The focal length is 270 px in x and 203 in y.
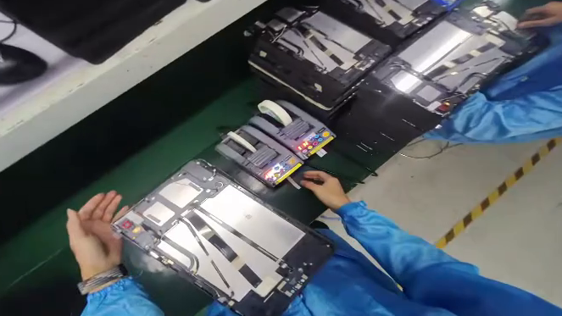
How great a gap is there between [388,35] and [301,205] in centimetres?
53.8

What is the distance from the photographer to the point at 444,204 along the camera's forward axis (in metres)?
1.485

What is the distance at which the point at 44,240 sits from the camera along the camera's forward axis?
68.3cm

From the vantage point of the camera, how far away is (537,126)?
669 mm

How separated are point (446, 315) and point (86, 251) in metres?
0.474

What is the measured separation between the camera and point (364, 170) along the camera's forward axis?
733 millimetres

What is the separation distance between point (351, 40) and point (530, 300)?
0.560 meters

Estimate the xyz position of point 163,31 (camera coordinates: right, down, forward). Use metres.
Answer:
(-0.137, -0.192, 0.306)

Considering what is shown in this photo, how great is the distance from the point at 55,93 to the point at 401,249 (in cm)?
54.9

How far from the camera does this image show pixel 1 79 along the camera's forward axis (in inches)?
10.85

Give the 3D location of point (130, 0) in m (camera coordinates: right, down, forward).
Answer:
(-0.141, -0.193, 0.246)

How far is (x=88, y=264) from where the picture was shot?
38.6 cm

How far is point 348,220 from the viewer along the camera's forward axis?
510 millimetres

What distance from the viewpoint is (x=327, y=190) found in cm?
55.6

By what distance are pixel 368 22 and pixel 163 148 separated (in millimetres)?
585

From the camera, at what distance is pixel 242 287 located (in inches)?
12.33

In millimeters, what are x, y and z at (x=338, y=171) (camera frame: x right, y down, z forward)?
(151, 49, 711)

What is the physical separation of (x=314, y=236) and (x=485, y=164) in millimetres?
1633
